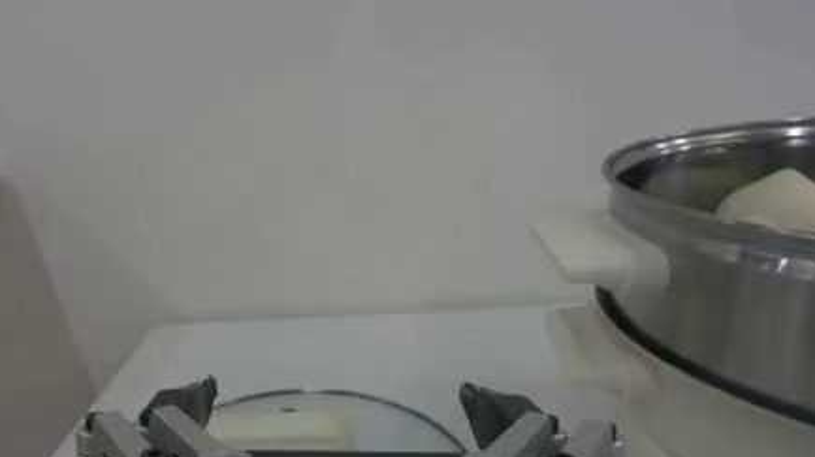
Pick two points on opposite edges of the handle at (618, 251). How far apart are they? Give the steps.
Actual size ≈ 5.2 cm
Endpoints: (546, 251), (661, 251)
Size in pixels = 661 - 546 = 115 px
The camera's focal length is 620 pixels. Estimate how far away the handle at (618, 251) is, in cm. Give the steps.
Depth = focal length * actual size / size in pixels = 620 * 5.2 / 115 = 28.0 cm
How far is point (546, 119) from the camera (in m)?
0.637
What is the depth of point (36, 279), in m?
0.760
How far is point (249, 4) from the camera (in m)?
0.635
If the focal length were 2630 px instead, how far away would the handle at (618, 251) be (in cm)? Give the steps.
Depth = focal length * actual size / size in pixels = 2630 * 5.2 / 115 = 118.9 cm
